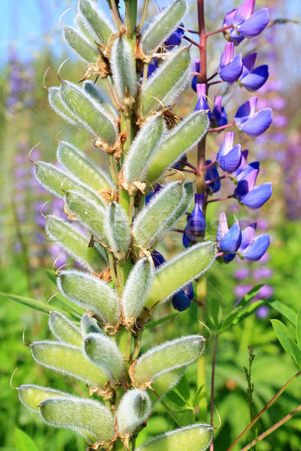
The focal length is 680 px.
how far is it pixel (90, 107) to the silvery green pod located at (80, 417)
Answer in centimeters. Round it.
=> 10 centimetres
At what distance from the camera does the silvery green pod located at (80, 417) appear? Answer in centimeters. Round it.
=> 22 centimetres
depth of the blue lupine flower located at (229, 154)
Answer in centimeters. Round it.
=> 29 centimetres
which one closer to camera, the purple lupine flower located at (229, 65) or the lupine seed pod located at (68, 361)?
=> the lupine seed pod
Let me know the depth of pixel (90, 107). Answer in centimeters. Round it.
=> 23 centimetres
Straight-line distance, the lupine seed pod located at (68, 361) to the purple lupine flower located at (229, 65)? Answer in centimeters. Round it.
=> 14 centimetres
